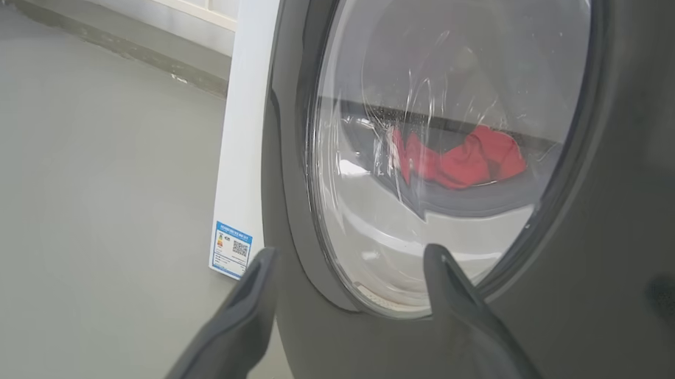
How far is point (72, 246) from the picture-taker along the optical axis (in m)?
0.626

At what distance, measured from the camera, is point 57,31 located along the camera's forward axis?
144.8 centimetres

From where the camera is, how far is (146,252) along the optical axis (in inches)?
26.00

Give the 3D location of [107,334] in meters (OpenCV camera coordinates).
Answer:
(-0.331, 0.210, 0.516)

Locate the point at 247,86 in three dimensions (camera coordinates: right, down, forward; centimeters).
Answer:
(-11.2, -12.8, 45.5)

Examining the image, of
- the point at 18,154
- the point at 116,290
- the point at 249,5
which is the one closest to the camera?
the point at 249,5

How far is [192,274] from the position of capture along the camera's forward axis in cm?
65.4

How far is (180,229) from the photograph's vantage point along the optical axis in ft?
2.405

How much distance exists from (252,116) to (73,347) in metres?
0.399

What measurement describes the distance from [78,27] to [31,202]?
42.12 inches

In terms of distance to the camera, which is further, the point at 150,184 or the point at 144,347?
the point at 150,184

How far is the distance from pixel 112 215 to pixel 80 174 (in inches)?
6.18

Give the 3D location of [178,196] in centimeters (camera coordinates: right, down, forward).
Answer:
(-35.5, 1.7, 81.3)

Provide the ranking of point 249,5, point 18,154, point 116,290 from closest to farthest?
point 249,5
point 116,290
point 18,154

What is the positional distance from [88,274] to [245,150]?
1.155ft

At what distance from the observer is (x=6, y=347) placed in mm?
461

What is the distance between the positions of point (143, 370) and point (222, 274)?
0.645ft

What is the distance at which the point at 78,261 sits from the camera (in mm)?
603

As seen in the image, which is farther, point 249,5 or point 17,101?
point 17,101

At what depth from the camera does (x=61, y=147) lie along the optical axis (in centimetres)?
84.4

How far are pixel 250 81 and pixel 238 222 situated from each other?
231 millimetres

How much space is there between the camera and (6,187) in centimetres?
69.3
